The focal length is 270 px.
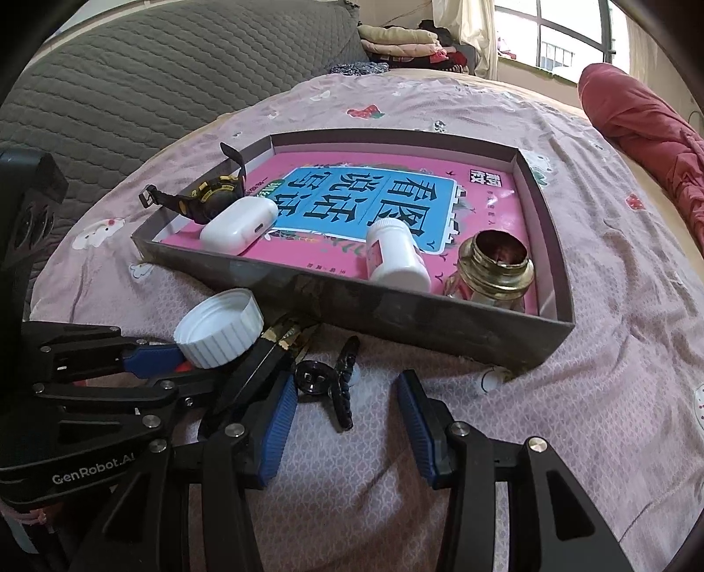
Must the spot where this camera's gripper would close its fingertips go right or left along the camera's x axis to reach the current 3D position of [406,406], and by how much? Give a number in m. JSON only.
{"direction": "right", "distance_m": 0.022}

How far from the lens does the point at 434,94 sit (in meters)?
0.47

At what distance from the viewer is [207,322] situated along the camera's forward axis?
13.0 centimetres

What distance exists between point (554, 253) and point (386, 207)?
122 mm

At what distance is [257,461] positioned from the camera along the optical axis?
0.07 m

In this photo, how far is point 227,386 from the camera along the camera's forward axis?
10.9 cm

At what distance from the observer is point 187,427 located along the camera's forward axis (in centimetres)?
10.9

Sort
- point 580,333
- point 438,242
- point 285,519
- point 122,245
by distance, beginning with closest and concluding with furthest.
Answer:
1. point 285,519
2. point 580,333
3. point 438,242
4. point 122,245

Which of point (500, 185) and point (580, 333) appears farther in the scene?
point (500, 185)

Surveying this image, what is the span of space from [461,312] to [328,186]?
0.583 feet

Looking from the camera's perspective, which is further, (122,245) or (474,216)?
(122,245)

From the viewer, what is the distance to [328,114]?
41.6 centimetres

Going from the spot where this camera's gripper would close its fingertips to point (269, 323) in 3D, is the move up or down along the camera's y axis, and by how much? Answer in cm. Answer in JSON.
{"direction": "up", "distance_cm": 2.8}

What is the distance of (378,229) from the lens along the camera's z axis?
13.2cm

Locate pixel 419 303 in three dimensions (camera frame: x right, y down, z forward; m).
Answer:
(0.026, -0.002, 0.099)

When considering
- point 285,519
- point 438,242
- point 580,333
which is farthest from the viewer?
point 438,242

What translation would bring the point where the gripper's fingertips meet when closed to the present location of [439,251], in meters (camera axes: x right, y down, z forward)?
(0.053, -0.070, 0.024)

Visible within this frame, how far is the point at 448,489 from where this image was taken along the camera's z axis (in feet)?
0.27

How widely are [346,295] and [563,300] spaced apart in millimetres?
96

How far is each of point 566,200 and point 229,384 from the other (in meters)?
0.33

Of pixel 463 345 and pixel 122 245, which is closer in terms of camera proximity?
pixel 463 345

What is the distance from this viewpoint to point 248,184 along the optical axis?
25.6 cm

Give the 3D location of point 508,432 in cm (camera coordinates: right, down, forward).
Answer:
(6.7, 5.3, 9.1)

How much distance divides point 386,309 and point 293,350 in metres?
0.05

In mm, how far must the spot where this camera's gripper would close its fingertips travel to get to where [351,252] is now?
77

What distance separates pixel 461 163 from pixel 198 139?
496 millimetres

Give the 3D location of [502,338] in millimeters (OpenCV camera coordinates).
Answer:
(61, 12, 94)
